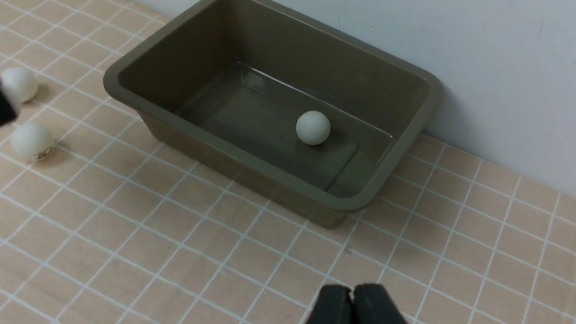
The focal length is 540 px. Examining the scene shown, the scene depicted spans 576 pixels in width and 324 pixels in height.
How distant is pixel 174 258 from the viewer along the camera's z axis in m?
0.541

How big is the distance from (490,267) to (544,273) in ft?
0.189

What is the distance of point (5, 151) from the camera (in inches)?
24.18

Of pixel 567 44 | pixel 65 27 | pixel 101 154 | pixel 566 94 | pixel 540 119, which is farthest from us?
pixel 65 27

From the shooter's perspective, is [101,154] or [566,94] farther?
[101,154]

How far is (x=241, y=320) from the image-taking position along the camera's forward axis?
50.3cm

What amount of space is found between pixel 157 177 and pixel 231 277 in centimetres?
14.7

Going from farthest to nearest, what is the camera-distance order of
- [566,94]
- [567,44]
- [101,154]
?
1. [101,154]
2. [566,94]
3. [567,44]

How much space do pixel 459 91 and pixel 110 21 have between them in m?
0.470

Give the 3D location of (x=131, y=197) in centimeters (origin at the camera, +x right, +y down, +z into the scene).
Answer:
(-16.2, 3.7, 58.5)

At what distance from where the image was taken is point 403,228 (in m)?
0.577

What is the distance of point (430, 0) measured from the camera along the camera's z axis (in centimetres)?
55.5

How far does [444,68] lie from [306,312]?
30.5 cm

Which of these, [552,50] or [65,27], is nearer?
[552,50]

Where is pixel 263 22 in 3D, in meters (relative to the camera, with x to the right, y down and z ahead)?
(-0.029, -0.168, 0.671)

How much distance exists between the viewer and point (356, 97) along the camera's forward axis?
2.174 feet

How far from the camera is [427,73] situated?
0.604m

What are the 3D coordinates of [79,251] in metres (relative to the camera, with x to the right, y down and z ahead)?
(-0.199, 0.086, 0.541)

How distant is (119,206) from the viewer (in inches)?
22.68

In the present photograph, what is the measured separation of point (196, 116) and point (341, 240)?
234 mm

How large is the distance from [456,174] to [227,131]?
0.902 ft

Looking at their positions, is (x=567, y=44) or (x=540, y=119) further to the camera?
(x=540, y=119)

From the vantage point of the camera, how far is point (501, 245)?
57.1 centimetres
